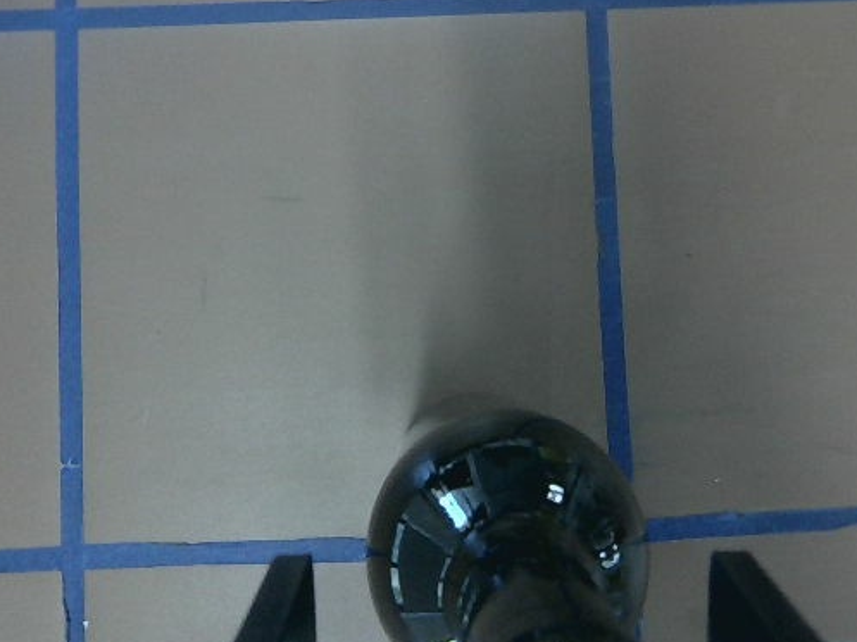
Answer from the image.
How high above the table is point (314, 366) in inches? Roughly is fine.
0 in
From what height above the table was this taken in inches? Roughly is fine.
14 in
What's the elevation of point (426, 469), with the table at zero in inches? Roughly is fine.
6 in
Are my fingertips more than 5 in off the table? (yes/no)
yes
